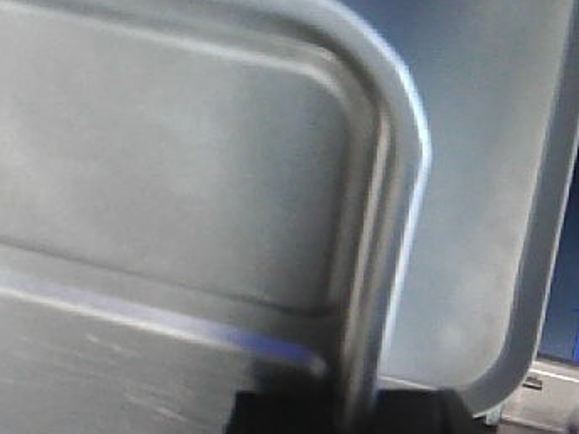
1. From the viewpoint of this shot, is the surface at 172,2 under 7 cm away?
nope
2. Tell me the distance between the surface at 285,303 and the surface at 44,273. Reply in plain English.
The direct distance between the surface at 285,303 and the surface at 44,273 works out to 4.1 cm.
3. Range to the surface at 44,273? Reply in plain English.
In camera coordinates, the surface at 44,273 has a depth of 13.7 cm.
4. The surface at 522,419 — depth? Reply in plain English.
Along the camera's viewing axis, the surface at 522,419 is 31.8 cm out.
